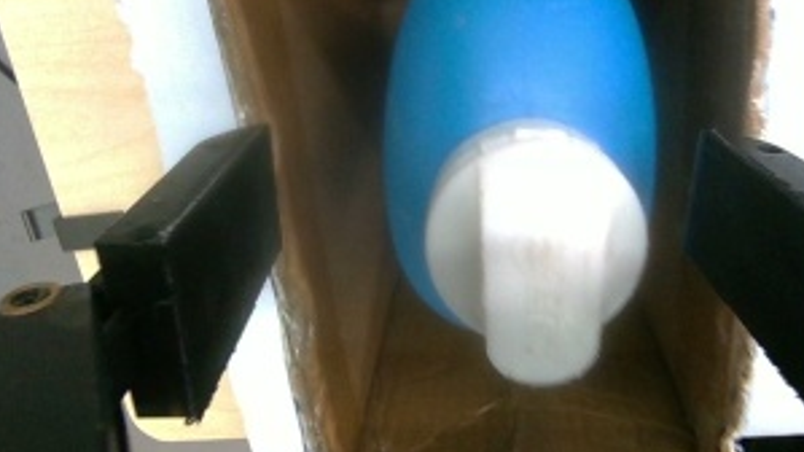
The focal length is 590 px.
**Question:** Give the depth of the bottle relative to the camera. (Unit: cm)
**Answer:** 8.2 centimetres.

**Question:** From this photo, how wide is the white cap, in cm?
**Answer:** 2.8 centimetres.

